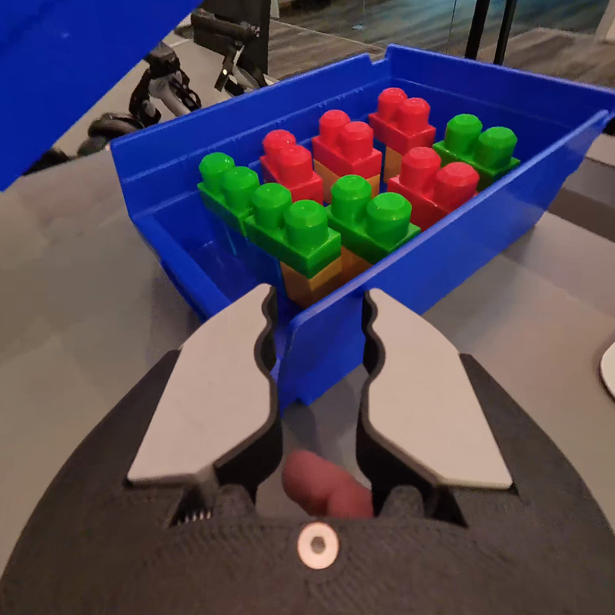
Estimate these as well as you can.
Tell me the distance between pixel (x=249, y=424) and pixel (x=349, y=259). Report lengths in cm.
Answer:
16.1cm.
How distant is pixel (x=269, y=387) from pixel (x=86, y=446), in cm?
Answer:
3.9cm.
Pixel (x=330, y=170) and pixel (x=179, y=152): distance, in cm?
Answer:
11.9cm.
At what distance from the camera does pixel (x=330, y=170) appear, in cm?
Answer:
28.4cm.
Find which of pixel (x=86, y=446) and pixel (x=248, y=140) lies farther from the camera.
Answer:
Pixel (x=248, y=140).
